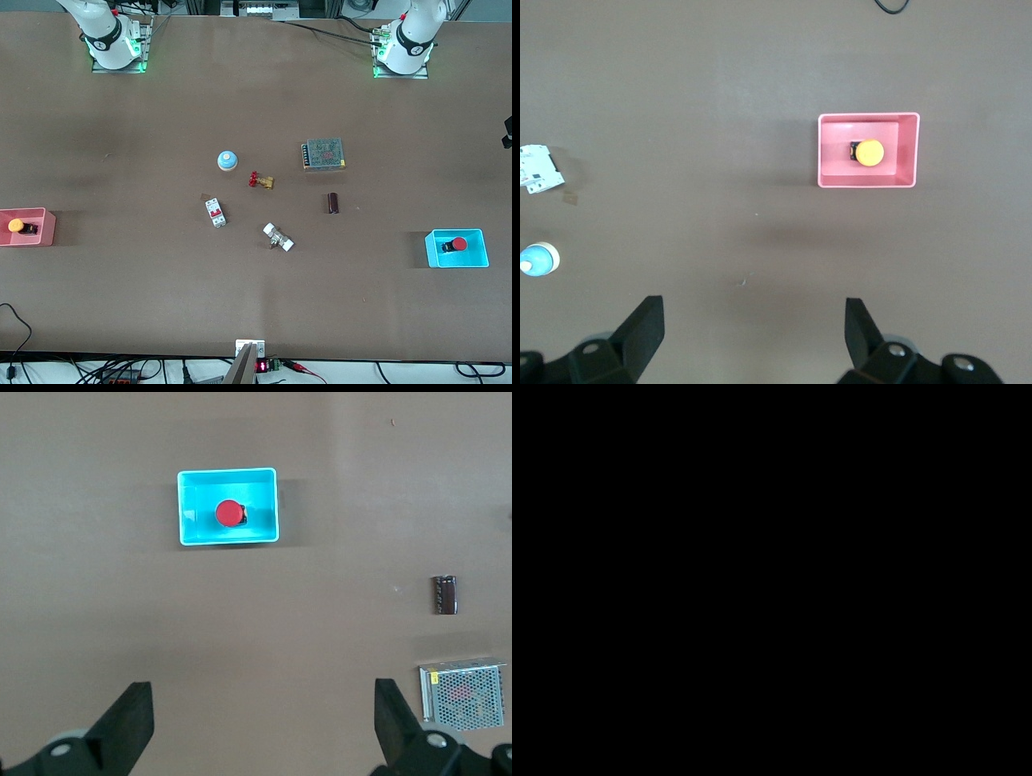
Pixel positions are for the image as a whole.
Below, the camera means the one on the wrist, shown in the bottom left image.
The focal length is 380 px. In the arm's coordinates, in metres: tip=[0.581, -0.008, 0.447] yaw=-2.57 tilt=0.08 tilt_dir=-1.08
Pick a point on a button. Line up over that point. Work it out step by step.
Button: pixel (229, 512)
Spot straight below the gripper: (282, 581)
Offset right in the image: about -0.072 m
Offset up in the image: about 0.109 m
Image right, in the arm's axes = (cos(yaw), sin(yaw)) = (cos(-2.57), sin(-2.57)) = (-0.841, -0.541)
Image up, in the arm's axes = (-sin(yaw), cos(yaw)) = (0.541, -0.841)
Move = offset right * image right + offset up * image up = -0.072 * (-0.841, -0.541) + 0.109 * (0.541, -0.841) = (0.120, -0.053) m
Target = tip + move = (0.581, -0.008) + (0.120, -0.053) = (0.701, -0.061) m
Length of the move = sqrt(0.120^2 + (-0.053)^2) = 0.131 m
Already lined up (within 0.02 m)? 0.131 >= 0.02, so no
